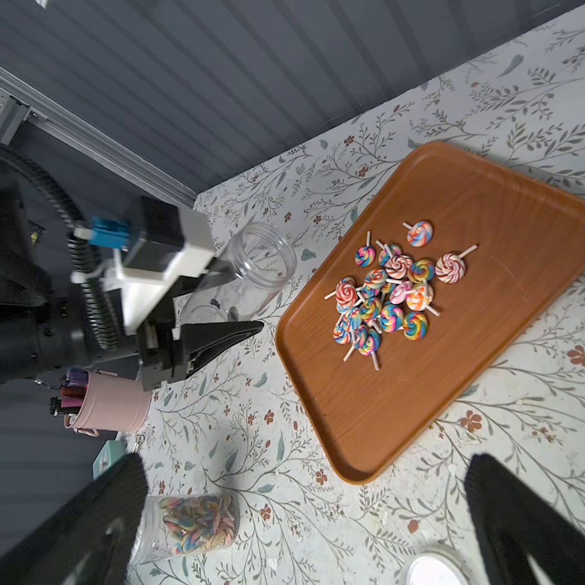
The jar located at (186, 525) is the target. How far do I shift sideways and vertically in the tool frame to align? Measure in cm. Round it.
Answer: 14 cm to the left, then 29 cm down
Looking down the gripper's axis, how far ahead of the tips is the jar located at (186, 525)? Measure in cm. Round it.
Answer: 15 cm
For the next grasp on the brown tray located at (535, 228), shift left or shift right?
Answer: right
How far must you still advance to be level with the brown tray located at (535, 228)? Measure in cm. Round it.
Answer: 21 cm
